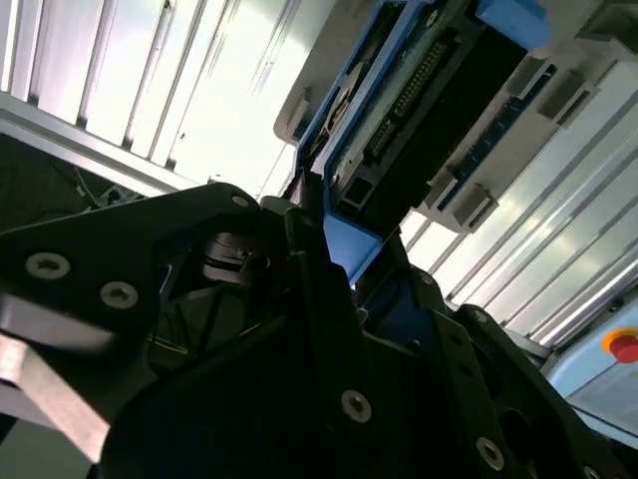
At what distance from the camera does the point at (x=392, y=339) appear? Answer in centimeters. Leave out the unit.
11
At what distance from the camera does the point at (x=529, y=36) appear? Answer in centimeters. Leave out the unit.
9
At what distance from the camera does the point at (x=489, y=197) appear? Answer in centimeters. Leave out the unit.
34
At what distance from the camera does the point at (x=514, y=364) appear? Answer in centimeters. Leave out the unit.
10
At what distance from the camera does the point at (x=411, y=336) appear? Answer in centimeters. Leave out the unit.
10
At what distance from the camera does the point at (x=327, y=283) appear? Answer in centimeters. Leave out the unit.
9
